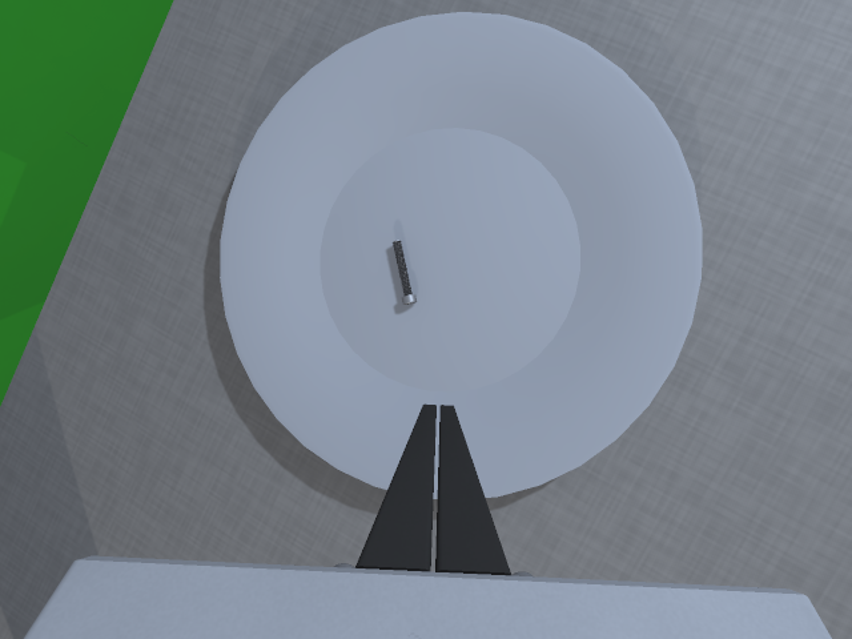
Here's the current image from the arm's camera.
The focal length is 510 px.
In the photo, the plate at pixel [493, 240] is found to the right of the gripper.
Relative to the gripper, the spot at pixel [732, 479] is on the right.
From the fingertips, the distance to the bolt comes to 12.7 centimeters.
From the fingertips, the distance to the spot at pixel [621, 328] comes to 12.9 centimeters.
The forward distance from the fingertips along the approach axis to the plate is 13.2 centimeters.
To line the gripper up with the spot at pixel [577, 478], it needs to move 7.1 centimeters right.
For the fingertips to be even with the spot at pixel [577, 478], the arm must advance 6.2 centimeters.
